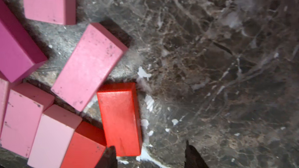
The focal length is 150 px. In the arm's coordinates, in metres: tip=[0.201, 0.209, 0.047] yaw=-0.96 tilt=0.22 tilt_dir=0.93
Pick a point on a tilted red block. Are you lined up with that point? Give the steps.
Tilted red block: pixel (120, 117)
Going straight down, the gripper lands at: (153, 116)
Offset right in the image ≈ -0.026 m
Offset up in the image ≈ 0.006 m
Image right, in the arm's axes = (cos(yaw), sin(yaw)) = (cos(-0.96), sin(-0.96)) = (0.574, -0.819)
Image up, in the arm's axes = (-sin(yaw), cos(yaw)) = (0.819, 0.574)
Move = offset right · image right + offset up · image up = -0.026 · (0.574, -0.819) + 0.006 · (0.819, 0.574) = (-0.010, 0.025) m
Goal = tip + move = (0.201, 0.209) + (-0.010, 0.025) = (0.191, 0.234) m
Length of the move = √((-0.010)² + 0.025²) = 0.027 m
Lined up (within 0.02 m)? 0.027 ≥ 0.02, so no
